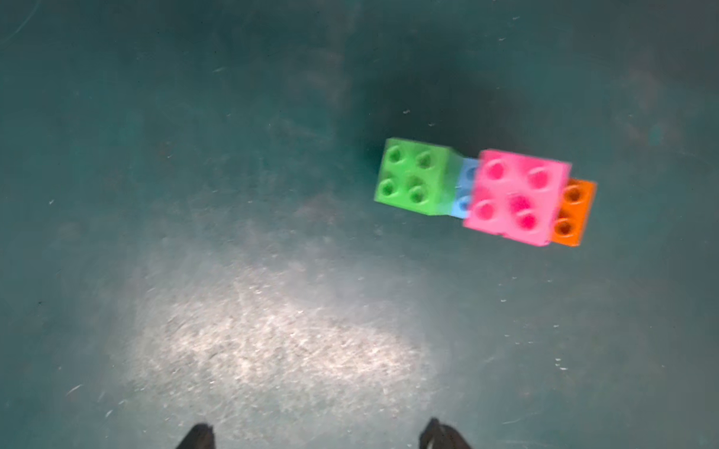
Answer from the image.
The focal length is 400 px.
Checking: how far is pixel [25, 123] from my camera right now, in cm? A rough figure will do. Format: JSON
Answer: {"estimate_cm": 20}
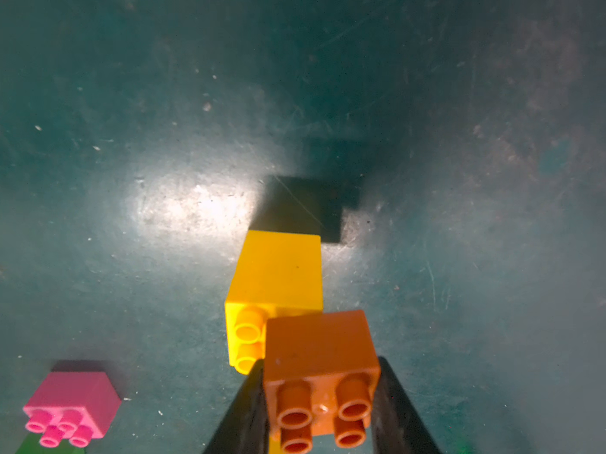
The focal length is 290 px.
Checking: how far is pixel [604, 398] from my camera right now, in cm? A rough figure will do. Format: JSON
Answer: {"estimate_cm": 19}
